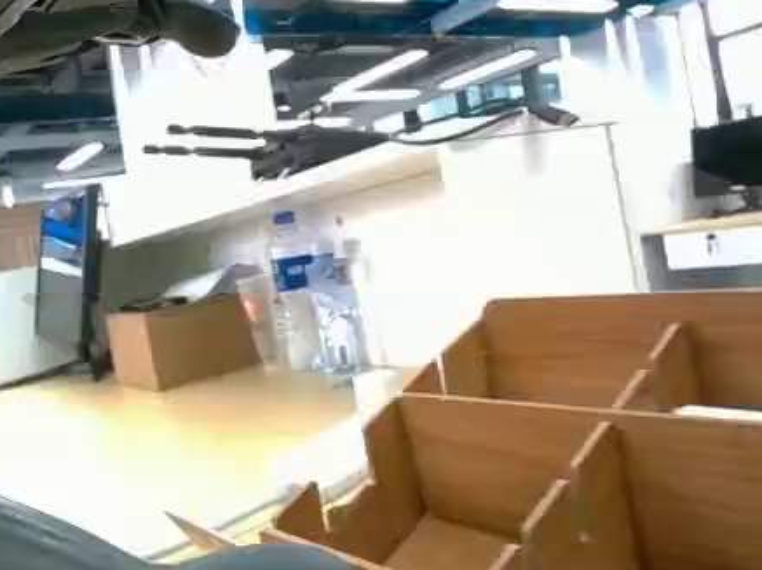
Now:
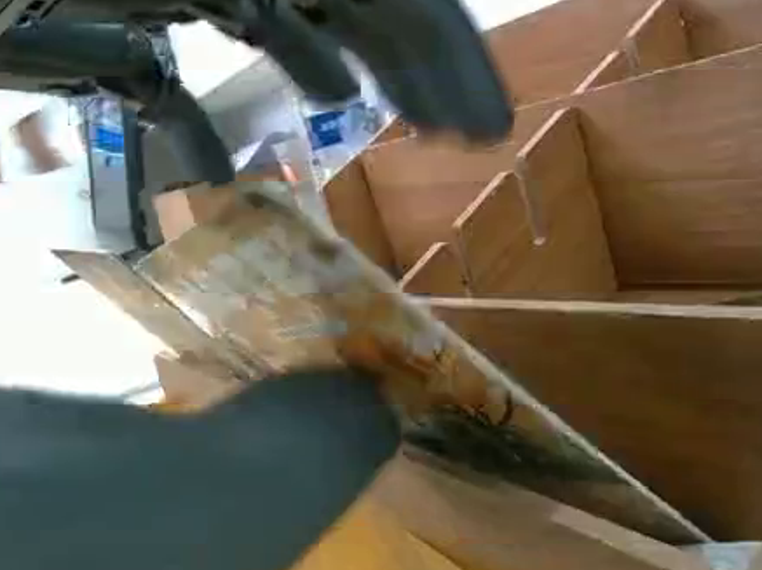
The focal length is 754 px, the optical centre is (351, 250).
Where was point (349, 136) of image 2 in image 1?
[315, 282]
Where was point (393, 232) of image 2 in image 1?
[425, 472]
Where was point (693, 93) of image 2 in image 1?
[721, 443]
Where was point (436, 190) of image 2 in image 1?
[469, 449]
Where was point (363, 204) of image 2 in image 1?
[399, 443]
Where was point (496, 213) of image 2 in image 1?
[556, 521]
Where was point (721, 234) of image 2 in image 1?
[738, 556]
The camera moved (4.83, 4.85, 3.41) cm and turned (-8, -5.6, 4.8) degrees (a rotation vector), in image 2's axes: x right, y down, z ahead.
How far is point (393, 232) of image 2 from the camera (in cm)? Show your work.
Same point in image 1: (425, 472)
Lens distortion: small
With the camera's turn undone = (425, 472) rotated by (8, 5.6, -4.8) degrees = (511, 354)
Disparity in y = 354 - 232 = 122 px
Pixels from centre = 354 - 250 = 104 px
Depth = (focal length × move down - pixels from centre × move ahead) / disparity = (754 × 4.85 - 104 × 3.41) / 122 = (3656.9 - 354.64) / 122 = 3302.26 / 122 = 27.1 cm
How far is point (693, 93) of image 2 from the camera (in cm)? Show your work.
Same point in image 1: (721, 443)
Lens distortion: small
With the camera's turn undone = (721, 443) rotated by (8, 5.6, -4.8) degrees = (818, 306)
Disparity in y = 306 - 93 = 213 px
Pixels from centre = 306 - 250 = 56 px
Depth = (focal length × move down - pixels from centre × move ahead) / disparity = (754 × 4.85 - 56 × 3.41) / 213 = (3656.9 - 190.96) / 213 = 3465.94 / 213 = 16.3 cm
